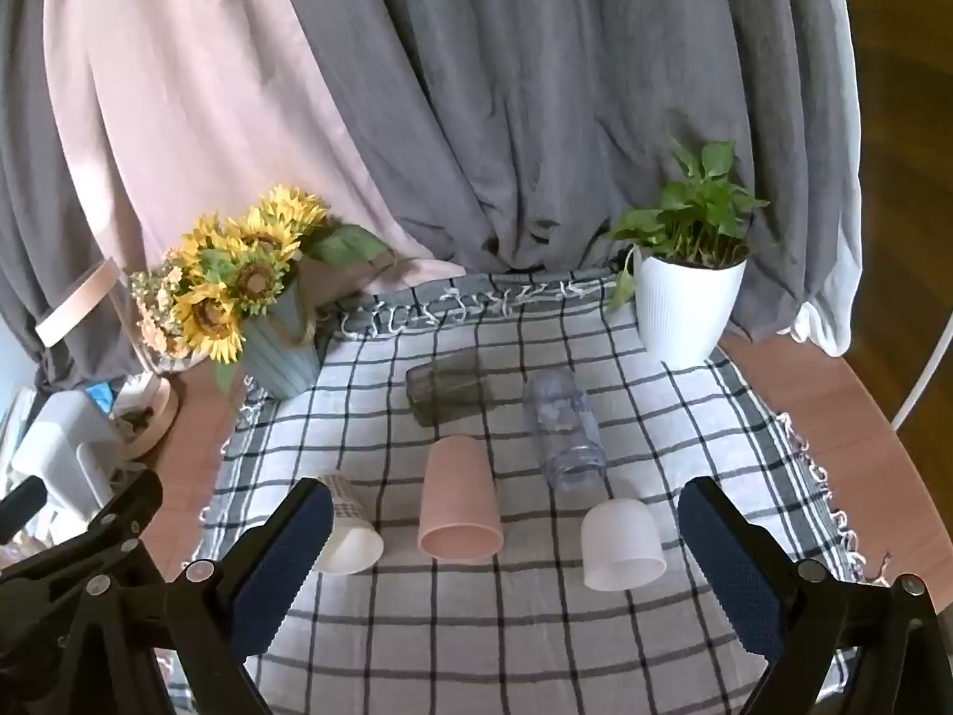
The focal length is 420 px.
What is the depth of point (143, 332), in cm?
36.4
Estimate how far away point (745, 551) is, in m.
0.07
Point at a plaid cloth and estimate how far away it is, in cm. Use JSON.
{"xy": [507, 667], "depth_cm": 28.2}
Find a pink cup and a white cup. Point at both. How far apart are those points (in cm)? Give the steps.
Pink cup: at (458, 521), depth: about 32.3 cm
White cup: at (622, 549), depth: about 29.5 cm
Offset in the image plane: about 13.0 cm
Depth offset = 32.3 - 29.5 = 2.8 cm
Distance = sqrt(offset in the image plane^2 + depth offset^2) = sqrt(13.0^2 + 2.8^2) = 13.3 cm
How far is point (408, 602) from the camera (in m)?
0.34
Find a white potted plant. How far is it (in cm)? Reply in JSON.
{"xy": [683, 270], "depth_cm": 41.4}
